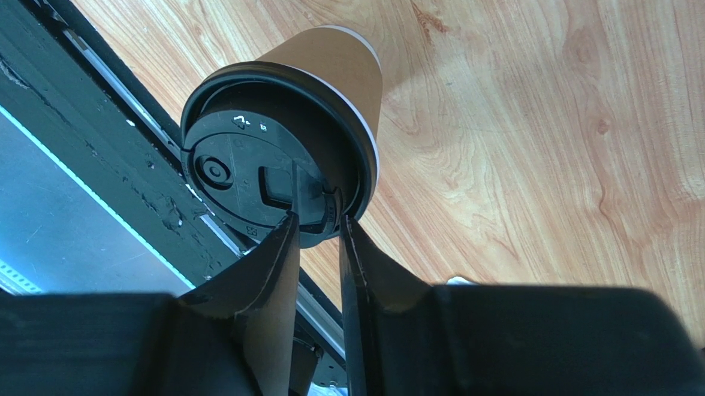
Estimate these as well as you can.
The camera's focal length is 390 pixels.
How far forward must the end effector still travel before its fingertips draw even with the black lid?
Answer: 17 mm.
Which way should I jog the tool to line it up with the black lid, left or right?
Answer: Left.
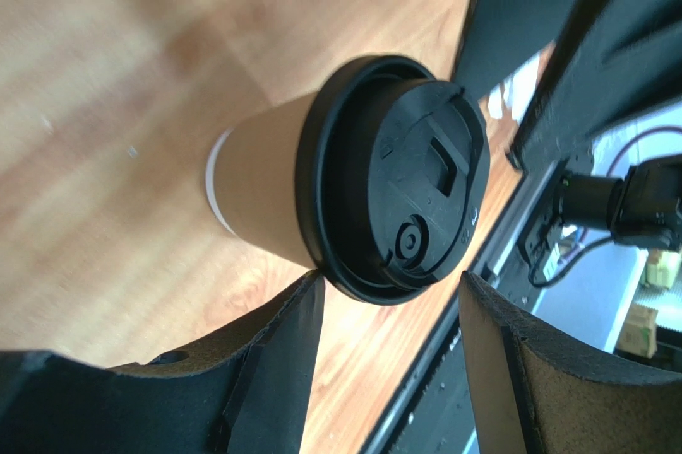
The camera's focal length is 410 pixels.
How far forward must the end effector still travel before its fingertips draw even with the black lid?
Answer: 13 mm.
